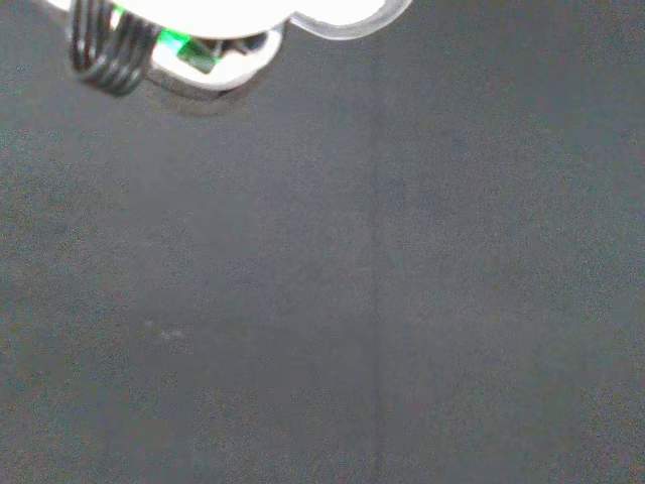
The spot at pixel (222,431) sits 28 centimeters from the camera.
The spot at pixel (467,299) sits 34 centimeters from the camera.
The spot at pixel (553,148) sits 42 centimeters from the camera.
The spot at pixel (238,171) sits 35 centimeters from the camera.
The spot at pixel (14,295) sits 28 centimeters from the camera.
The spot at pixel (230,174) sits 35 centimeters from the camera.
